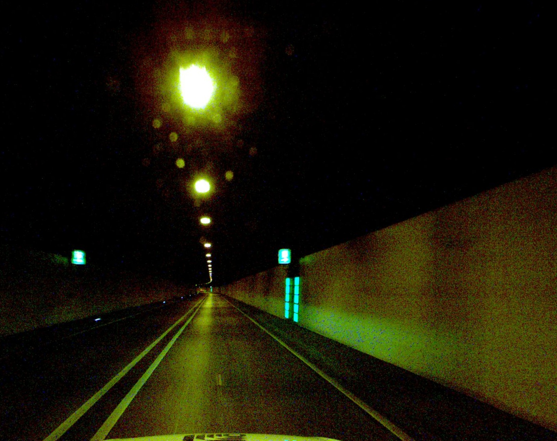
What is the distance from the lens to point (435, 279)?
249 inches

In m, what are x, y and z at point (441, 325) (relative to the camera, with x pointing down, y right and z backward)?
(1.54, 2.33, -5.99)

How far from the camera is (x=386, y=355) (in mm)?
7453

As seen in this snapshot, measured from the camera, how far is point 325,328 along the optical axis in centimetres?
1145

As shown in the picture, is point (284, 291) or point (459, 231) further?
point (284, 291)

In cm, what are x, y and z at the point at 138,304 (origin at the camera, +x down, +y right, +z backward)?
(676, -1170, -3021)

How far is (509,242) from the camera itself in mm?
4986

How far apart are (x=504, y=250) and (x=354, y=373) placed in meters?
3.00

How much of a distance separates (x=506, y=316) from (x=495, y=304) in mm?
206

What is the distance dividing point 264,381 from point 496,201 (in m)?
4.10

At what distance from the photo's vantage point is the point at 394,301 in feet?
24.5

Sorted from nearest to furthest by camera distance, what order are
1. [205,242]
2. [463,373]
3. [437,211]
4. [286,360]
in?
[463,373] < [437,211] < [286,360] < [205,242]

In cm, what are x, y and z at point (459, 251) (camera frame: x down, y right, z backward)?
(46, 241, -583)

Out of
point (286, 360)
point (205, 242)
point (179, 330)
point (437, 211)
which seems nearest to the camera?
point (437, 211)

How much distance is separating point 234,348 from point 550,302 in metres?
6.98

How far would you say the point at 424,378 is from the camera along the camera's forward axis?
247 inches

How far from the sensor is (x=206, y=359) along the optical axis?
8002 mm

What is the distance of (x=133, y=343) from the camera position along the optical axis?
9.91 metres

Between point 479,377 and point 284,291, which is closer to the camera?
point 479,377

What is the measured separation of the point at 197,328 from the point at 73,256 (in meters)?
6.29

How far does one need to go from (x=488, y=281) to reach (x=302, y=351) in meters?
5.36

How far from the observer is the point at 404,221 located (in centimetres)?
751

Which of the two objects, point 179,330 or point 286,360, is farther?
point 179,330
